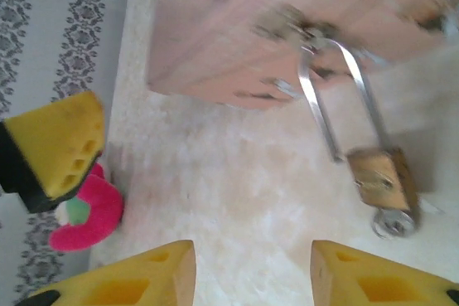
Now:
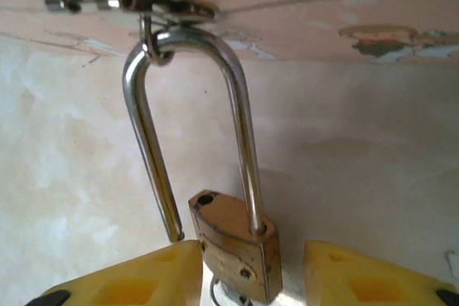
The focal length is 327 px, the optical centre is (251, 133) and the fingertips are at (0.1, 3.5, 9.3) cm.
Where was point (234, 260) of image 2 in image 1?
[375, 177]
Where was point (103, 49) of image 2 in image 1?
[287, 91]
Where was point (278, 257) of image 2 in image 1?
[408, 171]
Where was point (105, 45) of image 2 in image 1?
[288, 85]
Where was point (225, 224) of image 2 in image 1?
[364, 156]
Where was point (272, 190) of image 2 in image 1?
[407, 144]
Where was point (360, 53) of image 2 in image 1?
[433, 33]
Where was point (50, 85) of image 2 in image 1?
[256, 131]
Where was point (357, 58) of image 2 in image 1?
[435, 40]
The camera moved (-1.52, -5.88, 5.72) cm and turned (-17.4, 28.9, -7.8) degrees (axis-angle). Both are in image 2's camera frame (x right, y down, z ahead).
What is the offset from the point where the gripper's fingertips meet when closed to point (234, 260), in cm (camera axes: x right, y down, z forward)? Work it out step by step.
Same point in image 1: (375, 177)
Lens distortion: small
Corrected for the turn = (375, 177) rotated by (17.4, -28.9, 7.8) degrees = (204, 80)
Parallax in y = 80 - 260 = -180 px
Pixels from centre = 80 - 133 = -53 px
Depth = (focal length * move down - pixels from centre * move ahead) / parallax = (327 * (-5.88) - (-53) * 5.72) / (-180) = (-1922.76 - (-303.16)) / (-180) = -1619.6 / (-180) = 9.0 cm
Right of the camera = (x - centre x) * depth / focal length = (234 - 251) * 9.0 / 327 = -0.5 cm
Down from the camera = (y - centre y) * depth / focal length = (260 - 133) * 9.0 / 327 = 3.5 cm
From the fingertips = (right, down, depth) - fingertips = (-0.5, 3.5, 9.0) - (0.1, 3.5, 9.3) = (-0.6, 0.0, -0.3) cm
Would the fingertips close on that exact spot? yes
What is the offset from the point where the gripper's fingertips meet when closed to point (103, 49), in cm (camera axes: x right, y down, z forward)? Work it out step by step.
Same point in image 1: (287, 91)
Lens distortion: small
Corrected for the turn = (287, 91) rotated by (17.4, -28.9, 7.8) degrees = (124, -33)
Parallax in y = -33 - 49 = -82 px
Pixels from centre = -33 - 133 = -166 px
Depth = (focal length * move down - pixels from centre * move ahead) / parallax = (327 * (-5.88) - (-166) * 5.72) / (-82) = (-1922.76 - (-949.52)) / (-82) = -973.24 / (-82) = 11.9 cm
Right of the camera = (x - centre x) * depth / focal length = (103 - 251) * 11.9 / 327 = -5.4 cm
Down from the camera = (y - centre y) * depth / focal length = (49 - 133) * 11.9 / 327 = -3.1 cm
From the fingertips = (right, down, depth) - fingertips = (-5.4, -3.1, 11.9) - (0.1, 3.5, 9.3) = (-5.5, -6.6, 2.6) cm
Would the fingertips close on that exact spot? no
